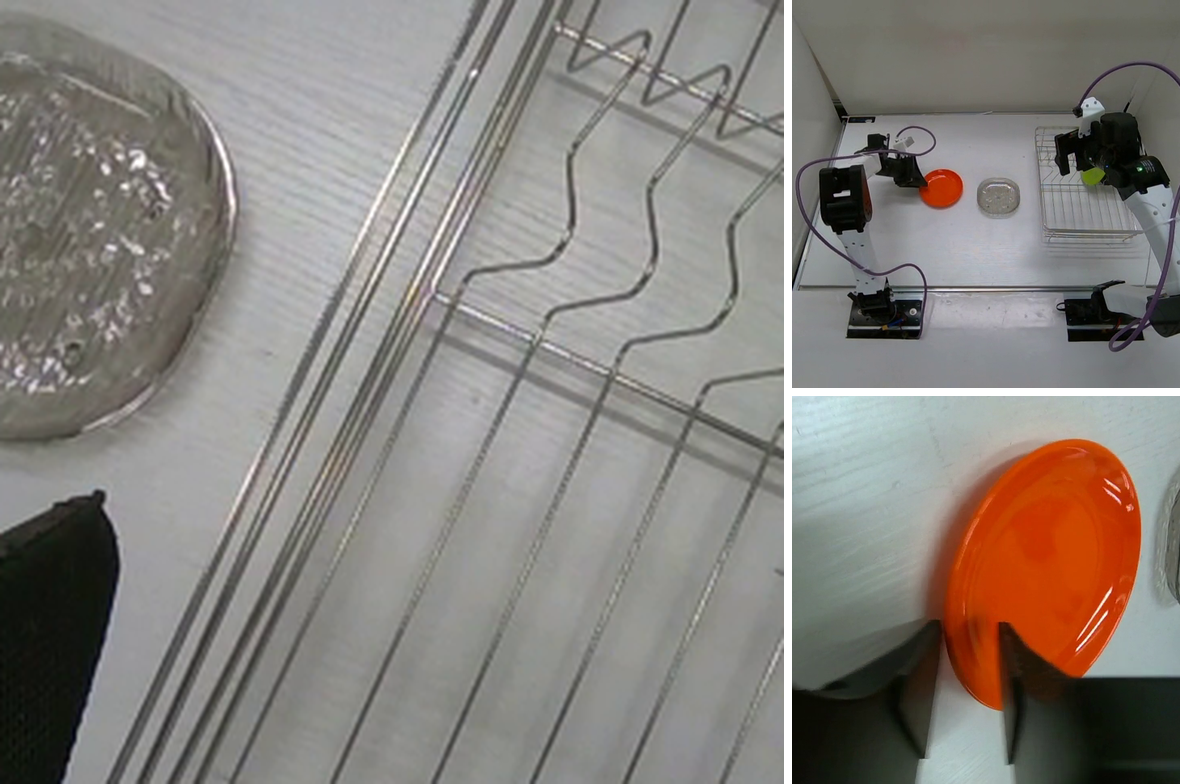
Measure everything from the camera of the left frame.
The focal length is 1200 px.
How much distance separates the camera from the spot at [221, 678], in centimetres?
42.6cm
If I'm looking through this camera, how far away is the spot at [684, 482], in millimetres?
429mm
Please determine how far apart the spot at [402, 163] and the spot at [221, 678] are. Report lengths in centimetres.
19.7cm
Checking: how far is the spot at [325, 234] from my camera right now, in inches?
17.6in
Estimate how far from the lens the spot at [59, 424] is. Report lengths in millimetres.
425mm
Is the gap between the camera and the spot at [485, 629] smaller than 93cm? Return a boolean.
True
